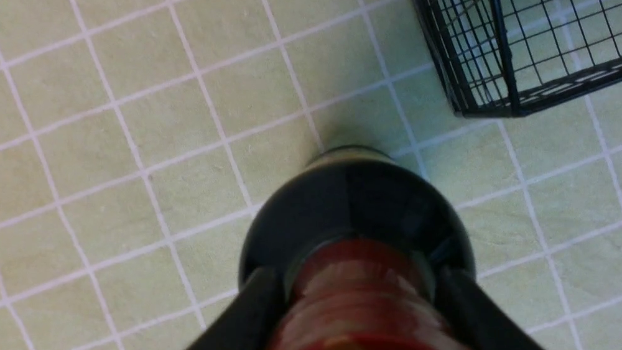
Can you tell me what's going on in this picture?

A blurry red object is close to the camera in front of a dark round object, with a black wire holder nearby on a beige tiled surface.

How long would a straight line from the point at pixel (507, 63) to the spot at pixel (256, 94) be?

15.6 cm

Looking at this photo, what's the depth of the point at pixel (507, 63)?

18.3 cm

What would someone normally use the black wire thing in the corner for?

An open wire holder like that is normally used for storing or organizing small items.

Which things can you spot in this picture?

Black wire holder, dark round object, blurry red object, tiled surface

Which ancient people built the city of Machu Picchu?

The Inca

